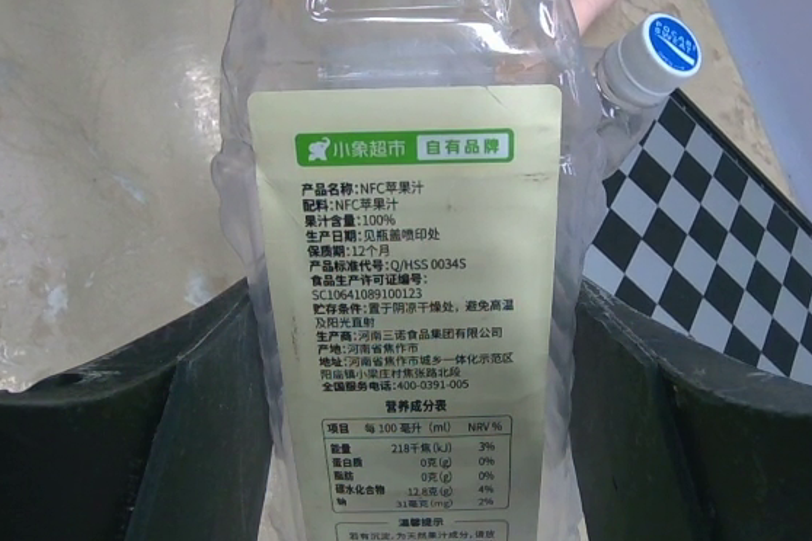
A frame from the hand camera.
If the photo is flipped horizontally, on which side of the yellowish label at [411, 198] would the white cap at [657, 55] appear: left or right?

left

Suppose both were swapped for identical balls at the same spots. Which ball would appear tinier, the white cap at [657, 55] or the yellowish label at [411, 198]?

the white cap

If the white cap at [657, 55] were nudged slightly to the left in the image, would the gap between it and the yellowish label at [411, 198] in the photo shrink?

yes

The checkerboard at [702, 247] lands on which side, left or right, if the image is flipped side-to-side?

left

